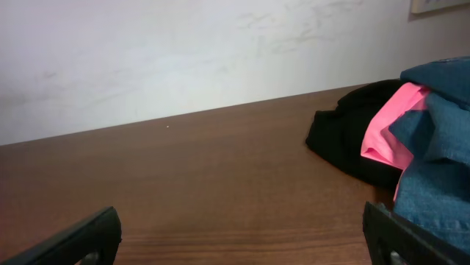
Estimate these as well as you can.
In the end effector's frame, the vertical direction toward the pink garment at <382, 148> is down.
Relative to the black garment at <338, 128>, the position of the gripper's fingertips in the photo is lower.
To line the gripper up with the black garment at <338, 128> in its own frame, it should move 16.5 centimetres to the right and 8.0 centimetres down.
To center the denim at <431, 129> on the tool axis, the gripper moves 21.6 centimetres to the right and 3.4 centimetres down.
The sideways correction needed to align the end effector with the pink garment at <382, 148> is 18.6 centimetres to the right.
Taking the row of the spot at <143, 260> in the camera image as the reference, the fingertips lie above it.
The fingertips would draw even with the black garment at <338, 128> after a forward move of 27.2 centimetres.
